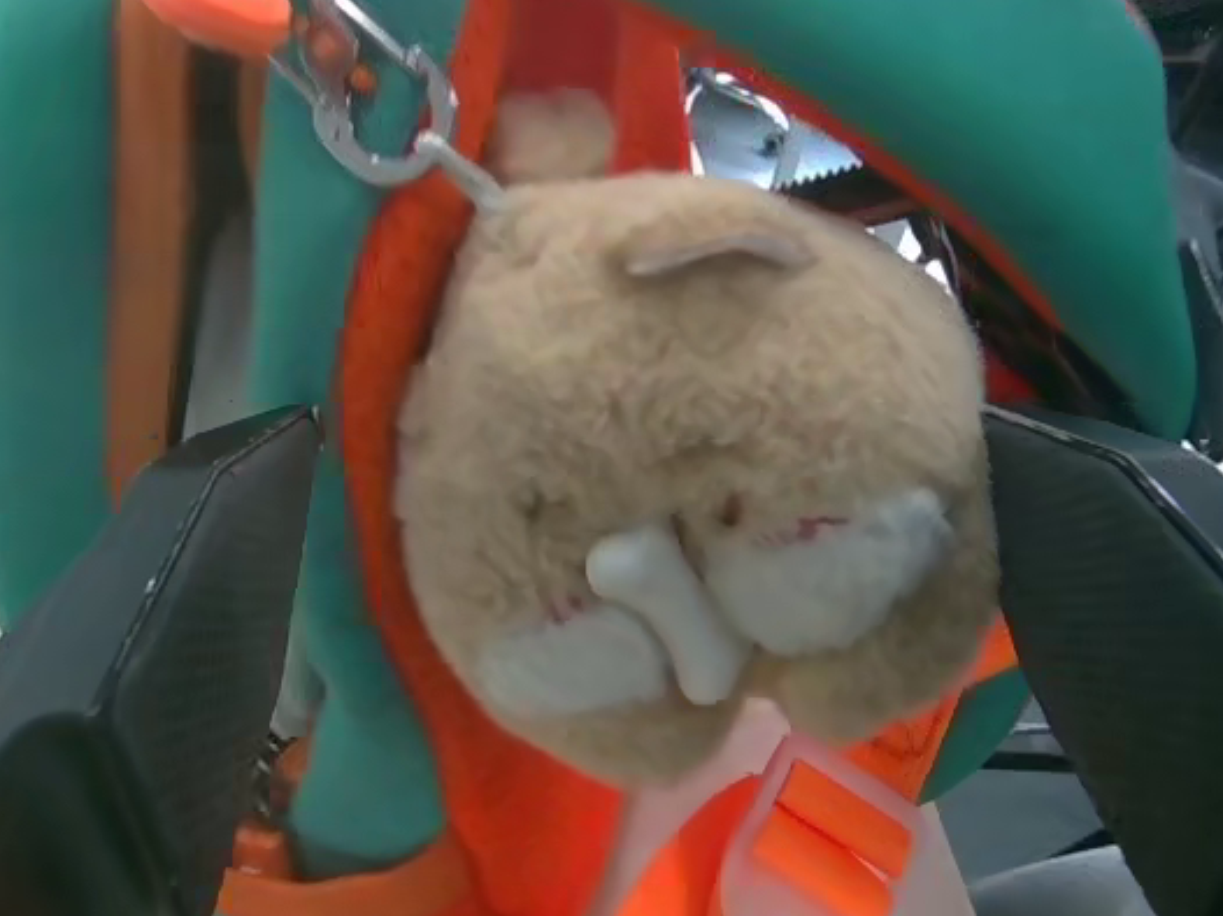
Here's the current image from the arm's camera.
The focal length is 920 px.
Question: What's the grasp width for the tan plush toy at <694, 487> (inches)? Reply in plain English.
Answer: A grasp on the tan plush toy at <694, 487> requires a jaw opening of about 2.4 inches.

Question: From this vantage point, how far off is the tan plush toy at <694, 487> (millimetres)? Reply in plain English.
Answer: In this image, the depth of the tan plush toy at <694, 487> is roughly 86 millimetres.

